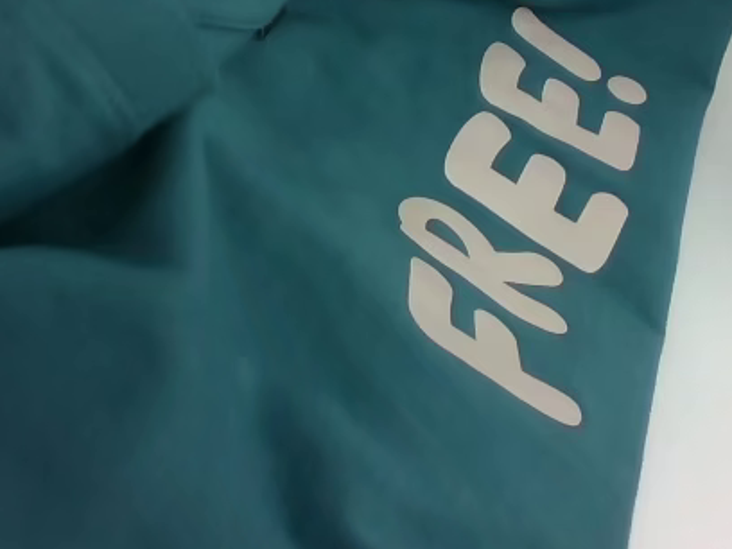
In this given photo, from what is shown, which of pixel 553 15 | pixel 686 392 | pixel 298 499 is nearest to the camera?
pixel 298 499

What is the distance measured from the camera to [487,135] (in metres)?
0.317

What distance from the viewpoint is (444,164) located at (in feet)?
0.989

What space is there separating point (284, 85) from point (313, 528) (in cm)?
12.7

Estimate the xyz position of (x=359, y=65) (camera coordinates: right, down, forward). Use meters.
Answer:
(-0.002, -0.060, 0.311)

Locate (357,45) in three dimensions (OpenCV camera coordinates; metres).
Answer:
(-0.002, -0.067, 0.316)

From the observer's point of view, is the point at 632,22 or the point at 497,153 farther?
the point at 632,22

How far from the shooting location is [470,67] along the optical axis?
332 millimetres

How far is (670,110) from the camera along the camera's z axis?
0.364 meters

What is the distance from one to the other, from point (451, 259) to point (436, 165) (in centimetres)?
3.2

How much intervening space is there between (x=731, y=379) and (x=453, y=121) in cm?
10.5

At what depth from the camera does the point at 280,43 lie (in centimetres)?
30.0

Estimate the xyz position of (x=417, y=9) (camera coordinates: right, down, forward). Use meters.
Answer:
(0.016, -0.082, 0.336)

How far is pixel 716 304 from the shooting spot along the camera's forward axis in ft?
1.071

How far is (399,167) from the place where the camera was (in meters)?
0.293

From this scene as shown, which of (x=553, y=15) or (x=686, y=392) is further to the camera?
(x=553, y=15)

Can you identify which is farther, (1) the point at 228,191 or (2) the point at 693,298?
(2) the point at 693,298

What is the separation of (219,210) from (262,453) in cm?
6.0

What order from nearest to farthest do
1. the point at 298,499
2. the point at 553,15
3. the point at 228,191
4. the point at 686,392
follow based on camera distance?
the point at 298,499
the point at 228,191
the point at 686,392
the point at 553,15

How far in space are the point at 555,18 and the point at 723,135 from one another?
72 millimetres

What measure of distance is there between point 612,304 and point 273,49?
0.378 ft

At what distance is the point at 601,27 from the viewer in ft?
1.224

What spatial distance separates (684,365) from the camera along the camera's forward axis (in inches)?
11.99
